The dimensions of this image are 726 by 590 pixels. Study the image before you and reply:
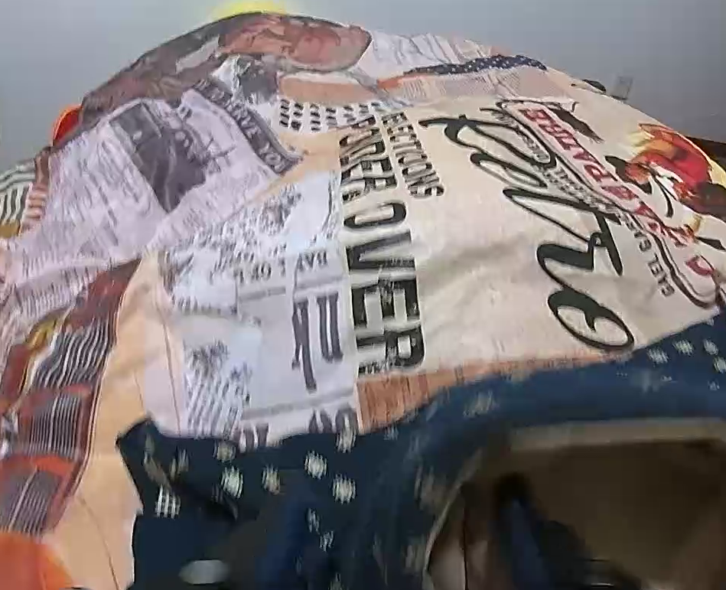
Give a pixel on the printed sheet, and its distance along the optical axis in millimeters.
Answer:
[402, 216], 302 millimeters

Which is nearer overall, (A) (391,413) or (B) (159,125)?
(A) (391,413)

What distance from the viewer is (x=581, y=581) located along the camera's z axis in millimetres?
64

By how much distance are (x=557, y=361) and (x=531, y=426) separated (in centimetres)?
19.7

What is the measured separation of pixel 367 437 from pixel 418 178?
0.633 ft

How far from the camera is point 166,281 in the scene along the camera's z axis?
1.028 ft

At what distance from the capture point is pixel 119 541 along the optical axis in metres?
0.222

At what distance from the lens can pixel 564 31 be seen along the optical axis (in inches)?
50.62

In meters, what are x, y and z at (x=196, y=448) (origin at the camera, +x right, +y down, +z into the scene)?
(-0.082, 0.071, 0.210)

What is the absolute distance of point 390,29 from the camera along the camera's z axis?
1.246 metres

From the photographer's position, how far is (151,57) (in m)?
0.546

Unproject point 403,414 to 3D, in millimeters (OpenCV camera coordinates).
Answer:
(23, 68, 262)

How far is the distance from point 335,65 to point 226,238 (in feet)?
1.082

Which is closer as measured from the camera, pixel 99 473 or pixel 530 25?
pixel 99 473

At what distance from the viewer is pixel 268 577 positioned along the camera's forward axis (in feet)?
0.234

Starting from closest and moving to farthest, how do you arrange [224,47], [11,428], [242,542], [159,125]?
[242,542]
[11,428]
[159,125]
[224,47]

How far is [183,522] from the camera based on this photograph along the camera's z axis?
23.2cm

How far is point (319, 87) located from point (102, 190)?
0.866 feet

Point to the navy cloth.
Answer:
(402, 484)
